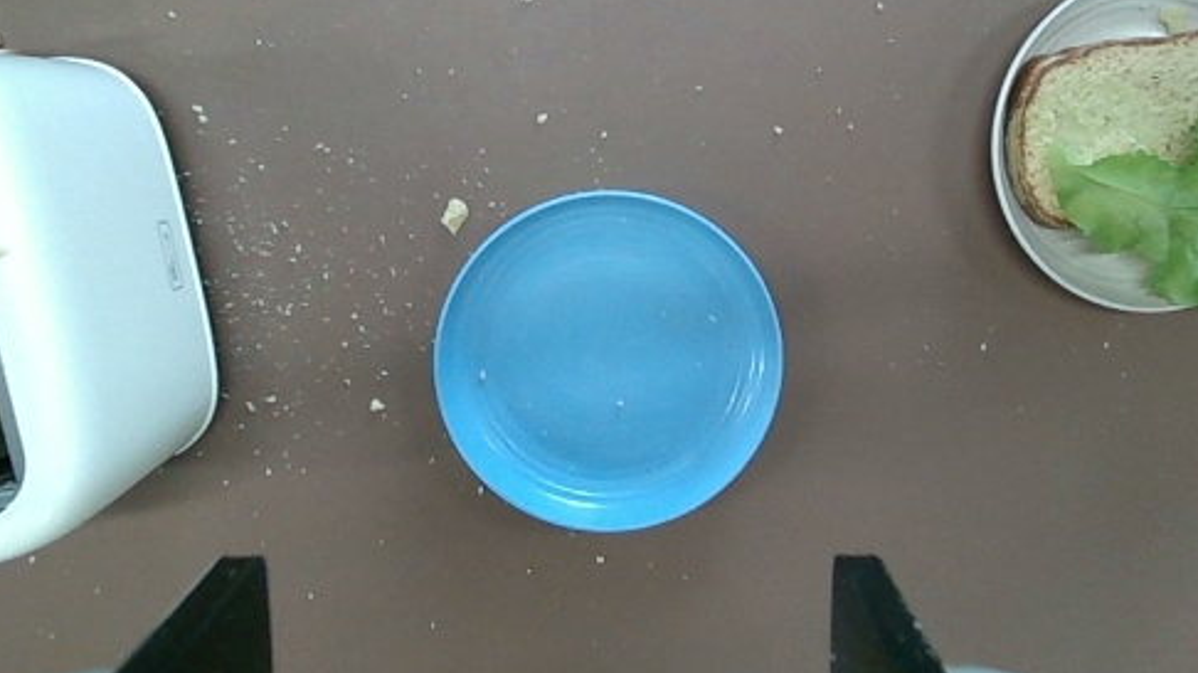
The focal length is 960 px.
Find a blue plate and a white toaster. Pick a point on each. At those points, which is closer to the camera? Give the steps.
Blue plate: at (610, 334), depth ~ 55.8 cm
White toaster: at (1, 191), depth ~ 38.6 cm
Depths: 38.6 < 55.8
Answer: white toaster
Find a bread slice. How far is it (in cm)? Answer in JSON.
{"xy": [1117, 94], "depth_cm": 53.9}
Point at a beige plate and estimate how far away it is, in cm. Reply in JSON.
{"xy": [1125, 6], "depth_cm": 55.0}
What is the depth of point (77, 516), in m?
0.411
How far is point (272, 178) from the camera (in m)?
0.547
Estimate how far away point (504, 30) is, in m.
0.544
